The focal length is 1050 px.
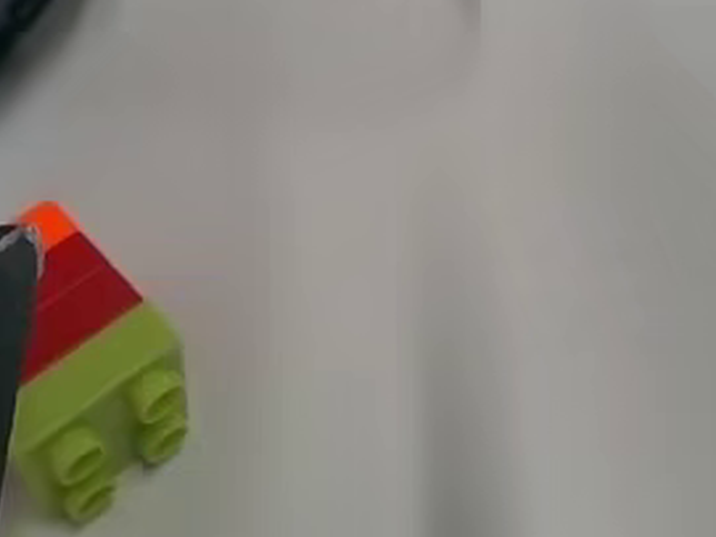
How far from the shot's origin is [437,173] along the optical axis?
233 mm

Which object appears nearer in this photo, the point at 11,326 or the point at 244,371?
the point at 11,326

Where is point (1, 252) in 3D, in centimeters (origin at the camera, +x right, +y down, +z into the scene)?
(-3.2, -0.1, 9.3)

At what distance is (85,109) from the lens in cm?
22.9

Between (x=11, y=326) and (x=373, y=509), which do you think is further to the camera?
(x=373, y=509)

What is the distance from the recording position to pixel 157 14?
248 mm

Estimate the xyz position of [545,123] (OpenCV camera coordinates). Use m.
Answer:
(0.044, -0.034, 0.245)

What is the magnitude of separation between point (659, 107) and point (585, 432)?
90 millimetres

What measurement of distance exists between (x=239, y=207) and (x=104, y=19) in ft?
0.20

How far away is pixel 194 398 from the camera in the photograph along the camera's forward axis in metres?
0.20

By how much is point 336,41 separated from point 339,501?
114mm

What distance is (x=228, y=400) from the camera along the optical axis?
20.0 cm

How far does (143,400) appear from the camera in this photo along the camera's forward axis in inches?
6.87

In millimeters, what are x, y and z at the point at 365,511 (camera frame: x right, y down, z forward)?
(1, 43, 192)

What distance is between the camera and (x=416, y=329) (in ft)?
0.69

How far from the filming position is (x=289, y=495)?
0.629 ft

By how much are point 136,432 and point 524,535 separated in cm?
7.1

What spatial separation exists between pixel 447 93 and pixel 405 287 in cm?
5.6

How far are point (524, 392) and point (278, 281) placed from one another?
0.05m

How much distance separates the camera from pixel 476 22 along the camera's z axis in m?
0.26
